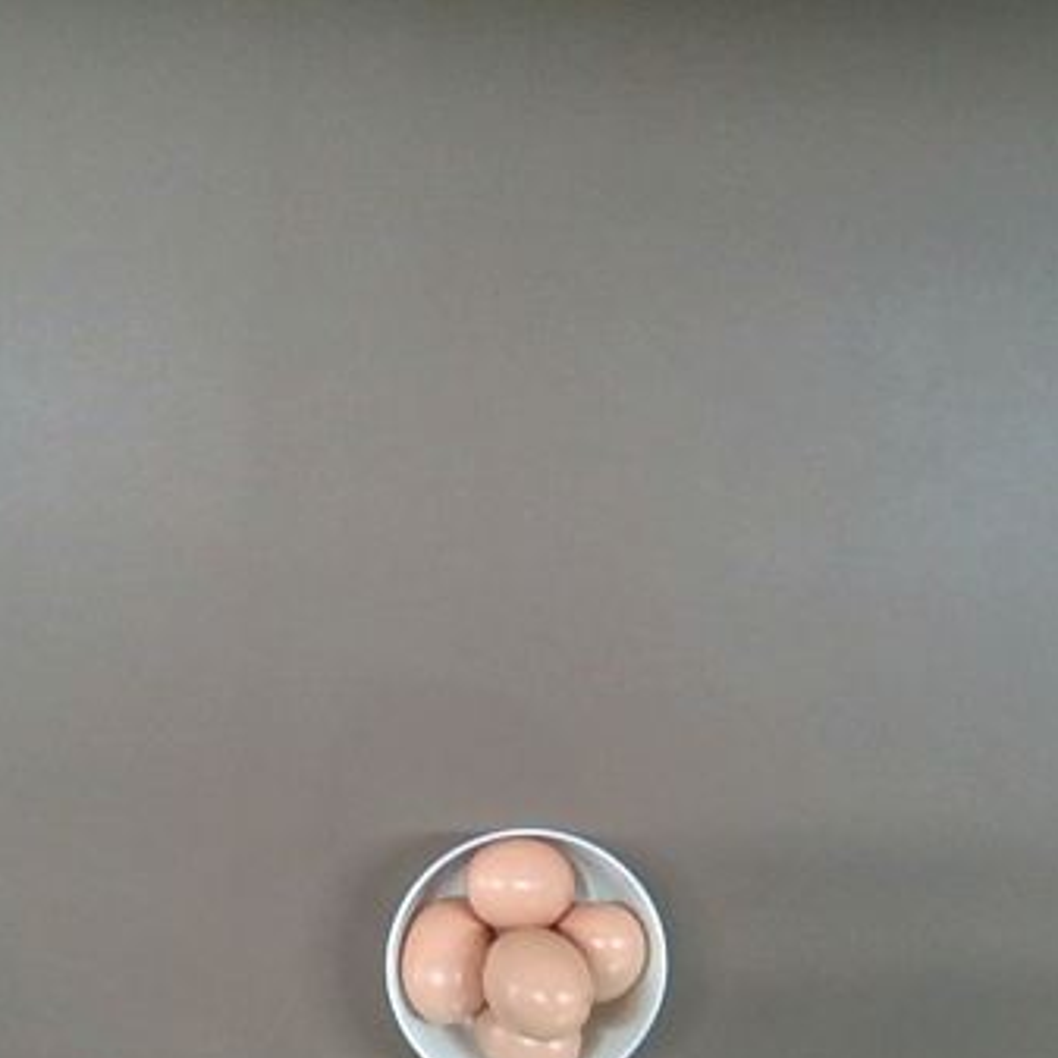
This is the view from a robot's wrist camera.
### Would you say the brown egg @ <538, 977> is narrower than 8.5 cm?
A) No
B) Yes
B)

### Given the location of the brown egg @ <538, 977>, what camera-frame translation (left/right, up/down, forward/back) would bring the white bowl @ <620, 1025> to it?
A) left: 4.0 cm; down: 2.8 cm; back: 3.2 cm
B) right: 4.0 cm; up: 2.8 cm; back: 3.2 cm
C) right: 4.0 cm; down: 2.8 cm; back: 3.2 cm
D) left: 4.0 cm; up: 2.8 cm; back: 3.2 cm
D)

